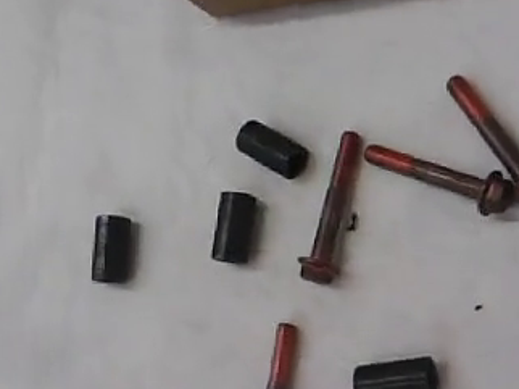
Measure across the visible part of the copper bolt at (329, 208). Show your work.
Real size ≈ 7.5 cm
Opposite edges: (316, 283), (344, 132)
Size in the image = √((344 − 316)² + (283 − 132)²) = 154 px
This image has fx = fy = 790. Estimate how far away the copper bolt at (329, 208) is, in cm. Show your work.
Distance = focal length × real size ÷ size in the image = 790 × 7.5 ÷ 154 = 38.5 cm
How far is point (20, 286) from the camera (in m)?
0.459
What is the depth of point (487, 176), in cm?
35.4
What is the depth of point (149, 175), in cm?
43.9
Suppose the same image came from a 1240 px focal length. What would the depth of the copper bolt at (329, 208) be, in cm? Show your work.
Distance = focal length × real size ÷ size in the image = 1240 × 7.5 ÷ 154 = 60.4 cm
